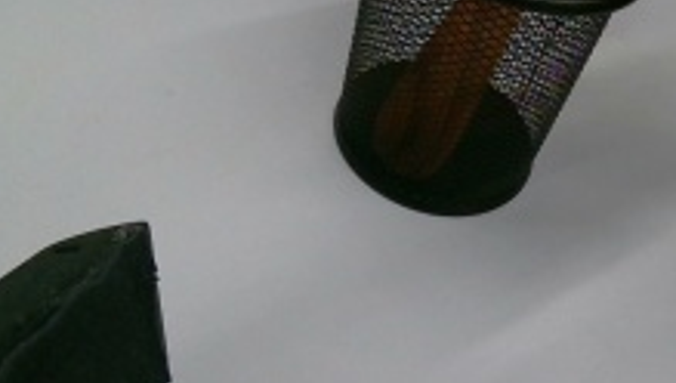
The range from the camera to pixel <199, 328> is 21.1 centimeters.
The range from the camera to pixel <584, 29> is 19.4 centimeters.
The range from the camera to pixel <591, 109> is 30.6 centimeters.
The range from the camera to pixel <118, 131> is 25.7 centimeters.
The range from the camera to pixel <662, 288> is 24.4 centimeters.
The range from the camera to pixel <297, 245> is 23.5 centimeters.
